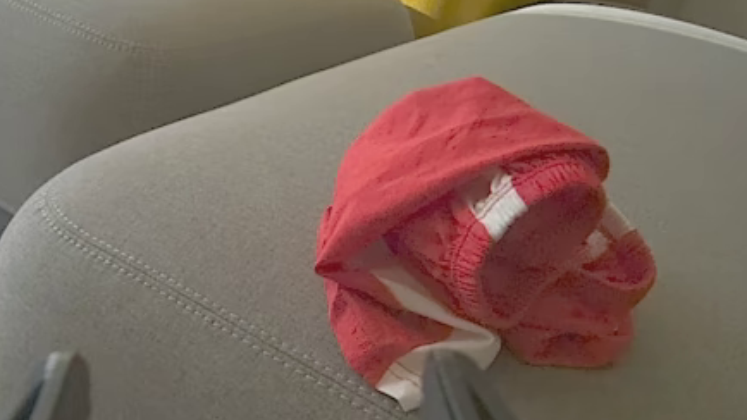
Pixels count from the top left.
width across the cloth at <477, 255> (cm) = 13.9
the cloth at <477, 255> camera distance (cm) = 37.5
